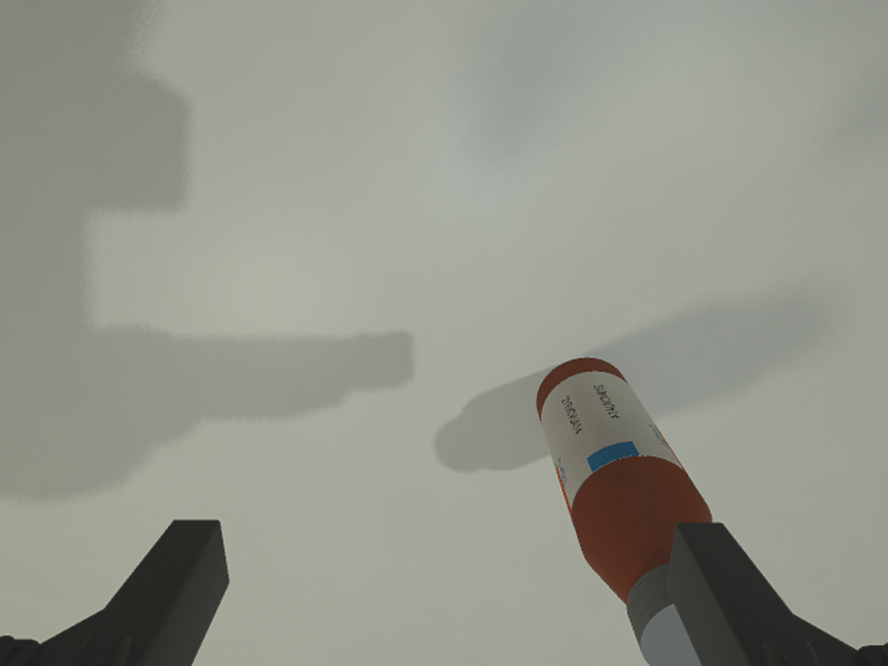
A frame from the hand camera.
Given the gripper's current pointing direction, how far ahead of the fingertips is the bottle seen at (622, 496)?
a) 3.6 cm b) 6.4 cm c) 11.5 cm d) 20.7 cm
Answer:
b
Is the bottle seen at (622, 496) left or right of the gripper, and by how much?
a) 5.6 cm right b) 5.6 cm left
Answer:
a
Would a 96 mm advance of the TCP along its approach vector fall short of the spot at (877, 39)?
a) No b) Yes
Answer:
b
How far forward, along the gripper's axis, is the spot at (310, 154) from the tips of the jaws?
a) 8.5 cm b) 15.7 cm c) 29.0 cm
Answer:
b
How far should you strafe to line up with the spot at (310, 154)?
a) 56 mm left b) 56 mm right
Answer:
a
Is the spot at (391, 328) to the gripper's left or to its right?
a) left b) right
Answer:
a
